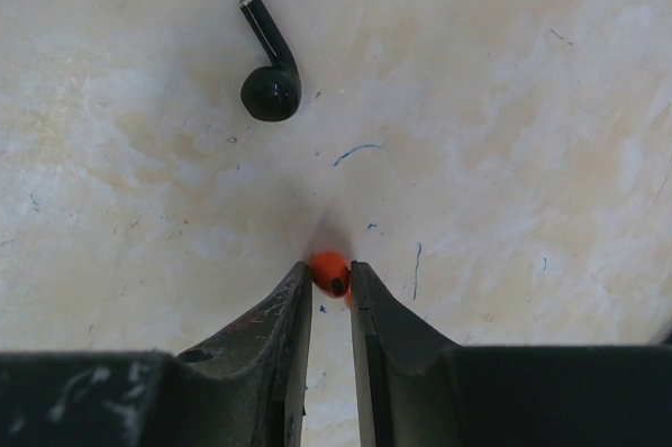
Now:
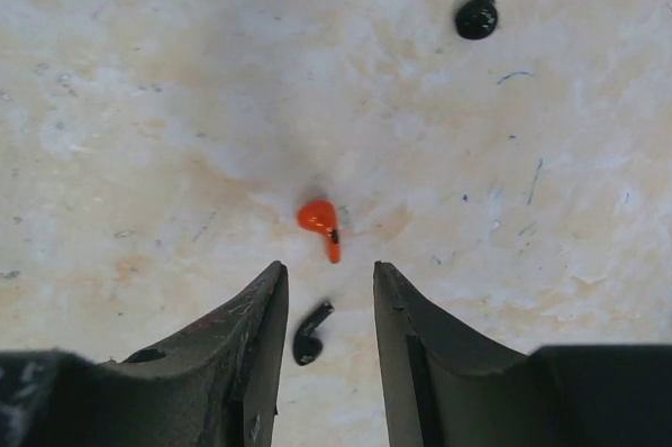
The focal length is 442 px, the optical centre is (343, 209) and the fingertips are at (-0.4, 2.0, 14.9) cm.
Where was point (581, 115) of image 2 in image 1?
[462, 181]
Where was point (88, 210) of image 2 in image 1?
out of view
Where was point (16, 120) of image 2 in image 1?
out of view
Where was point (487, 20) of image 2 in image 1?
[281, 96]
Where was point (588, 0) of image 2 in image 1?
[440, 41]
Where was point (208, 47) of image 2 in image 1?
out of view
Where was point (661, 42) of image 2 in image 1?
[553, 77]
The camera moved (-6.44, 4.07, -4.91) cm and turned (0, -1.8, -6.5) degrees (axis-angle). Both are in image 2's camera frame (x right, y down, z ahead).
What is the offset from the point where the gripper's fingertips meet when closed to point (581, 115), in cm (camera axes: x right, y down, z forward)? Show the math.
Match in image 1: (462, 181)
Lens distortion: small
Without the rotation = (462, 181) rotated by (0, 1.8, 6.5) degrees = (479, 195)
Disparity in x = 479 - 581 = -102 px
Pixels from centre = 479 - 343 = 136 px
Depth = (focal length * move right - pixels from centre * move ahead) / disparity = (442 * (-6.44) - 136 * (-4.91)) / (-102) = (-2846.48 - (-667.76)) / (-102) = -2178.72 / (-102) = 21.4 cm
Right of the camera = (x - centre x) * depth / focal length = (581 - 343) * 21.4 / 442 = 11.5 cm
Down from the camera = (y - centre y) * depth / focal length = (115 - 209) * 21.4 / 442 = -4.6 cm
From the fingertips = (right, down, depth) - fingertips = (11.5, -4.6, 21.4) - (-0.4, 2.0, 14.9) = (11.9, -6.6, 6.5) cm
Between the fingers? no
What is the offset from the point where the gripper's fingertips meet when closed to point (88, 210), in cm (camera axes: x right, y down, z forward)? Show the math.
Match in image 1: out of view, so can't triangulate
Depth: about 16.3 cm
Right of the camera = (x - centre x) * depth / focal length = (88 - 343) * 16.3 / 442 = -9.4 cm
Down from the camera = (y - centre y) * depth / focal length = (210 - 209) * 16.3 / 442 = 0.0 cm
From the fingertips = (right, down, depth) - fingertips = (-9.4, 0.0, 16.3) - (-0.4, 2.0, 14.9) = (-9.0, -2.0, 1.4) cm
Between the fingers? no
